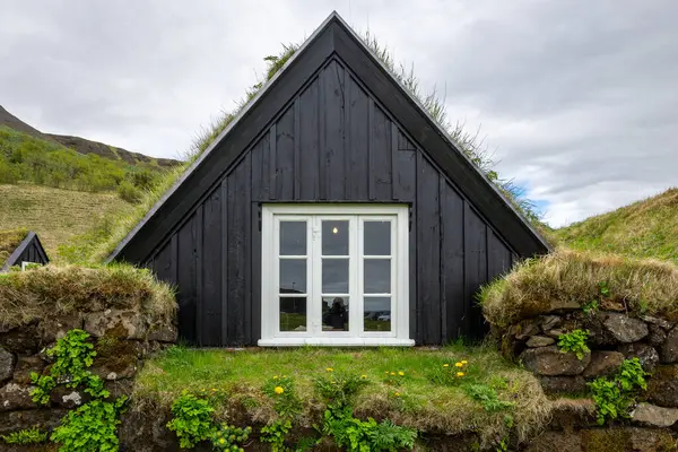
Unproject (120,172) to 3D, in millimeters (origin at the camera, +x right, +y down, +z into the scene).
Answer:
(-14072, -3454, 28000)

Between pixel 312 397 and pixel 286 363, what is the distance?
3.29 ft

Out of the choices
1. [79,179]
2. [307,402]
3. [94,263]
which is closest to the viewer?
[307,402]

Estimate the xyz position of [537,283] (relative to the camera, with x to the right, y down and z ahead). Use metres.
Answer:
(1.96, 0.56, 4.30)

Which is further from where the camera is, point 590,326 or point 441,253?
point 441,253

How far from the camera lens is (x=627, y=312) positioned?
4.21 m

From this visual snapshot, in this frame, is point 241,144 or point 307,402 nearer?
point 307,402

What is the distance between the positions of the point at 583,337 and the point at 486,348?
122 centimetres

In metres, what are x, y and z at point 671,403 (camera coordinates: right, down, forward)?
(3.14, 1.68, 4.11)

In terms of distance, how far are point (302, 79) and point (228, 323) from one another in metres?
3.16

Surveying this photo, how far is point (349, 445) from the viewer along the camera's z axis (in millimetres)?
3727

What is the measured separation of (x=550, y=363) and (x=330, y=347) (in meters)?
2.44

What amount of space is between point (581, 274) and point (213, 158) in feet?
13.9

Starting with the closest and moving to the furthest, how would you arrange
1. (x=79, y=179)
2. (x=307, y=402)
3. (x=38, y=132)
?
(x=307, y=402) → (x=79, y=179) → (x=38, y=132)

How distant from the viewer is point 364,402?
3795 millimetres

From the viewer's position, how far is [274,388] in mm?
3855

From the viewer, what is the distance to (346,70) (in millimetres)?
5539

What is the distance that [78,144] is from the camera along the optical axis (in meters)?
53.8

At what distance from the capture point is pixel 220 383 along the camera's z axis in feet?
13.1

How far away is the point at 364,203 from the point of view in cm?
548

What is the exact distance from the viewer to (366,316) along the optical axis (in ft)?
18.1

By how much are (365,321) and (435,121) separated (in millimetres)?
2639
